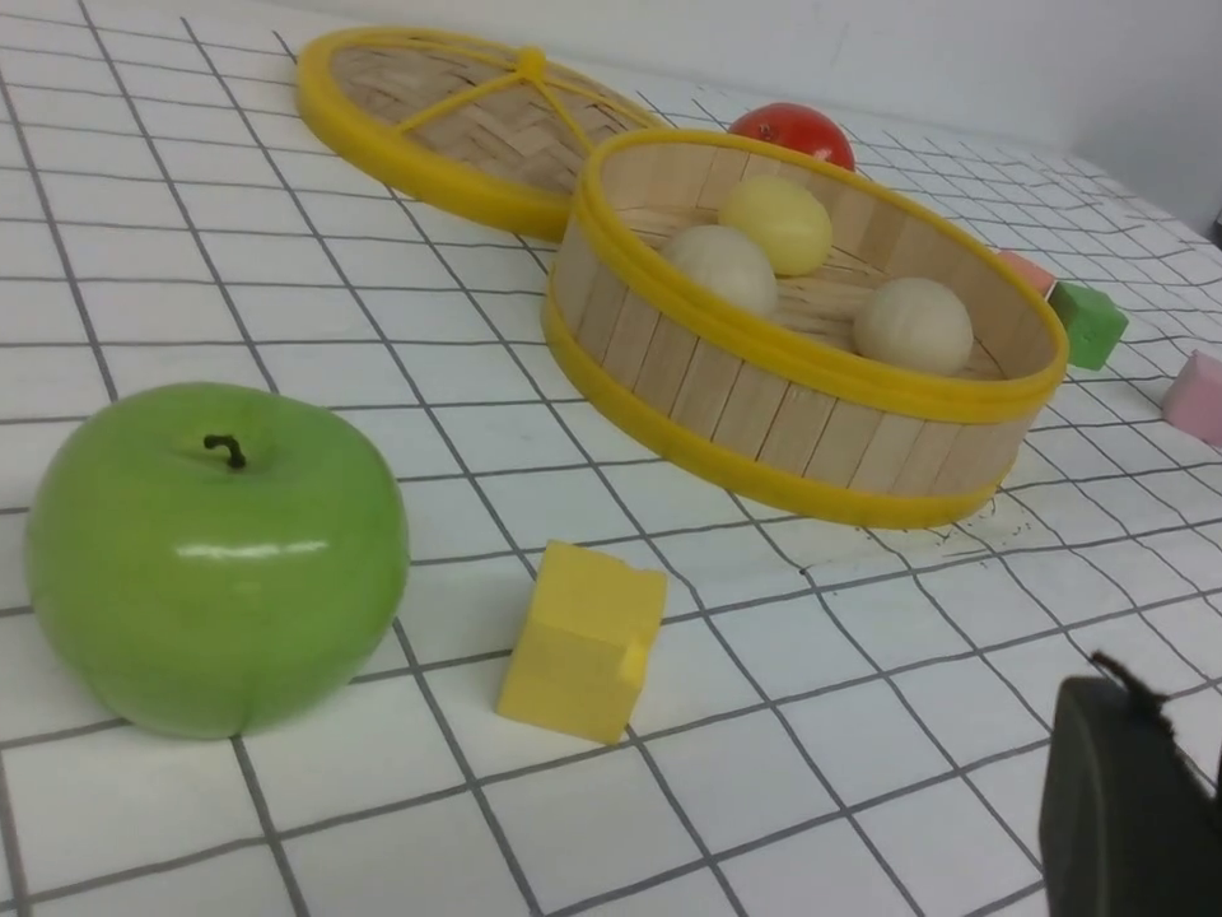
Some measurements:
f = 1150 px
Operator: Moving the green cube located at (1088, 313) and the yellow cube located at (573, 679) only sideways so that one eclipses the other as seen from the camera, which does the eclipsing, the yellow cube located at (573, 679) or the green cube located at (1088, 313)?
[A] the yellow cube
[B] the green cube
Robot: A
Operator: Suppose you tipped the photo onto its side so its top edge faced right. Which of the green cube located at (1088, 313) or the green apple located at (217, 517) would sit nearer the left edge?
[A] the green cube
[B] the green apple
Robot: B
Operator: Which way would you flick the green apple located at (217, 517), right or left from the camera's view, to widen its gap to the green cube located at (1088, 313)?
[A] right
[B] left
Robot: B
Operator: Looking through the back of a transparency of this image, is the green apple located at (217, 517) on the left or right of the yellow cube located at (573, 679)?
[A] left
[B] right
Robot: B
